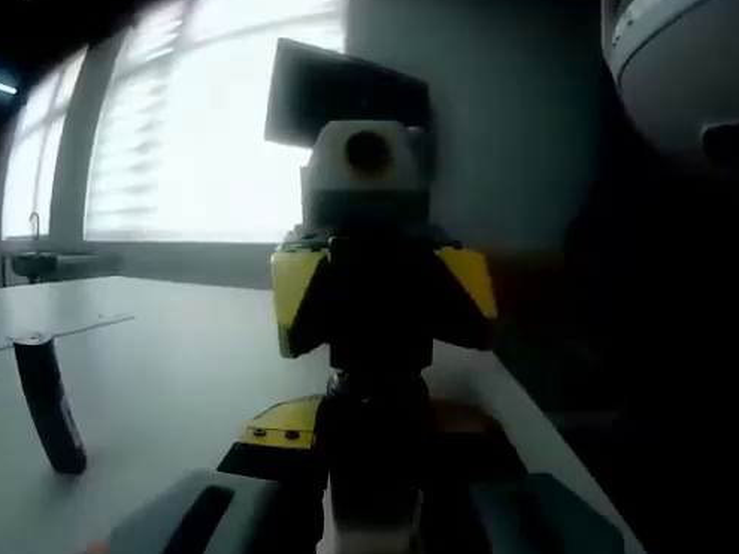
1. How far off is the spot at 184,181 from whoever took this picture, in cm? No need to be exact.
133 centimeters
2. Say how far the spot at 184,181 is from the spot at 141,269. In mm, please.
546 millimeters
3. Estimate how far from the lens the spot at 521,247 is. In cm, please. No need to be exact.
114 centimeters
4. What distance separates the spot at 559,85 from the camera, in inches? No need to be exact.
41 inches
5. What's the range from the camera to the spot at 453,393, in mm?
268 millimeters
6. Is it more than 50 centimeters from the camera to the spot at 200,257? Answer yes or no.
yes
